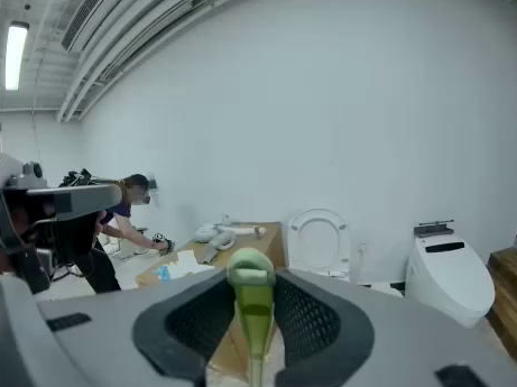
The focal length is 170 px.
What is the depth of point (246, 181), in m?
1.29
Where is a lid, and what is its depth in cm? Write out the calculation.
Location: (319, 237)
Endpoints: (287, 241), (349, 241)
Size in the image = 349 − 287 = 62 px
Real size ≈ 36.3 cm
Distance = focal length × real size ÷ size in the image = 170 × 36.3 ÷ 62 = 99.5 cm
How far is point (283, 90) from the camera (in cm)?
107.3
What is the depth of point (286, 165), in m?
1.16
